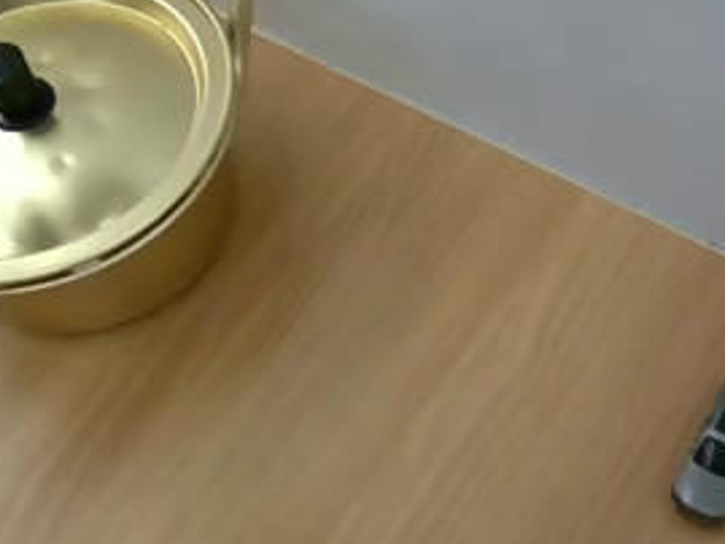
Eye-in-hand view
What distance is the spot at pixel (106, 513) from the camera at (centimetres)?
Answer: 43.3 centimetres
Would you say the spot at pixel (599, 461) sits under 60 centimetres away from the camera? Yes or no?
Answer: Yes
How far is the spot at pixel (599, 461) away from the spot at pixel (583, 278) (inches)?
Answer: 3.4 inches
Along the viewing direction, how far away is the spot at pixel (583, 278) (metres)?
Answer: 0.452 metres
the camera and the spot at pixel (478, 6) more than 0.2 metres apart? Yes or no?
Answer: Yes
